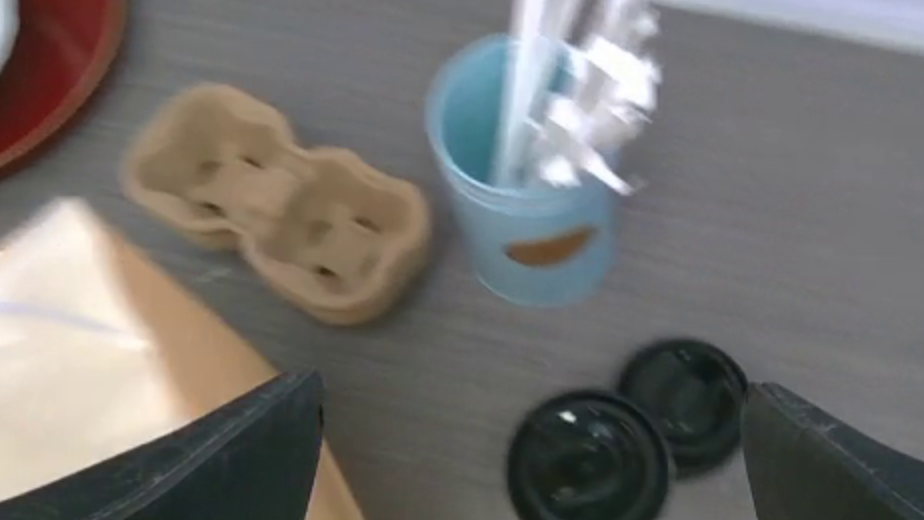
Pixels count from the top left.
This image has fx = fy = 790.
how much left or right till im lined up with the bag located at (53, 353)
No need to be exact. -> left: 17 centimeters
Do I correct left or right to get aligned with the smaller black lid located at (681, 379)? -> right
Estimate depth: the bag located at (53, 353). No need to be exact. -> 28 centimeters
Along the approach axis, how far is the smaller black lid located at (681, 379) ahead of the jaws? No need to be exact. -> 20 centimeters
